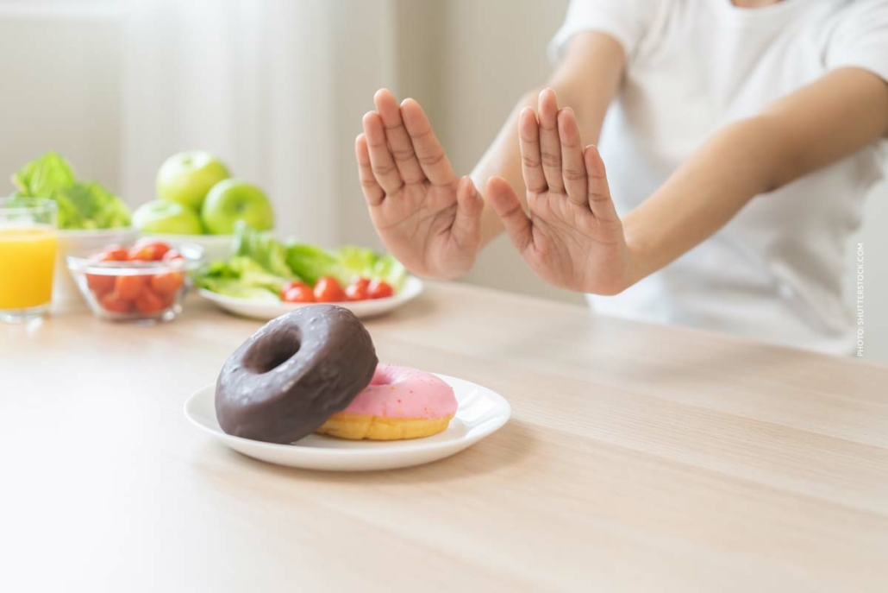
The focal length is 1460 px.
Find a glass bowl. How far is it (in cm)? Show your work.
Location: (135, 285)
Opposite edges: (78, 287), (188, 283)
Size in the image = sqrt((188 - 78)^2 + (287 - 283)^2) = 110 px
Real size: about 9.1 cm
Depth = focal length * real size / size in the image = 1460 * 9.1 / 110 = 120.8 cm
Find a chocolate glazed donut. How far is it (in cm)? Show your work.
Location: (294, 375)
Opposite edges: (219, 424), (365, 330)
Size in the image = sqrt((365 - 219)^2 + (424 - 330)^2) = 174 px
Real size: about 10.2 cm
Depth = focal length * real size / size in the image = 1460 * 10.2 / 174 = 85.6 cm
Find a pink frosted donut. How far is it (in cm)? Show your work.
Location: (396, 407)
Opposite edges: (318, 428), (453, 394)
Size in the image = sqrt((453 - 318)^2 + (428 - 394)^2) = 139 px
Real size: about 8.4 cm
Depth = focal length * real size / size in the image = 1460 * 8.4 / 139 = 88.2 cm
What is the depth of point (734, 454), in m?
0.908
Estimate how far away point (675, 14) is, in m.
1.458
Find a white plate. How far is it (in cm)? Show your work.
Location: (368, 452)
Opposite edges: (201, 428), (507, 420)
Size in the image = sqrt((507 - 201)^2 + (428 - 420)^2) = 306 px
Real size: about 18.3 cm
Depth = focal length * real size / size in the image = 1460 * 18.3 / 306 = 87.3 cm
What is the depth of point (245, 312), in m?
1.237
